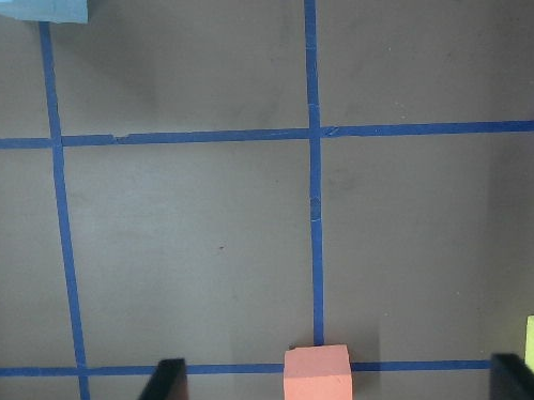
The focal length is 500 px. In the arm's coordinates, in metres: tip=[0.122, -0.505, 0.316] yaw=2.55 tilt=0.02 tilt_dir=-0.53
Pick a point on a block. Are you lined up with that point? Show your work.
Block: pixel (319, 386)
Spot straight below the gripper: (320, 211)
Error right in the image ≈ -0.004 m
Error up in the image ≈ -0.150 m
Image right, in the arm's axes = (cos(yaw), sin(yaw)) = (cos(2.55), sin(2.55)) = (-0.830, 0.558)
Image up, in the arm's axes = (-sin(yaw), cos(yaw)) = (-0.558, -0.830)
Move = error right * image right + error up * image up = -0.004 * (-0.830, 0.558) + (-0.150) * (-0.558, -0.830) = (0.087, 0.122) m
Target = tip + move = (0.122, -0.505) + (0.087, 0.122) = (0.209, -0.383) m
Distance to move = sqrt(0.087^2 + 0.122^2) = 0.150 m
Lined up (within 0.02 m)? 0.150 >= 0.02, so no
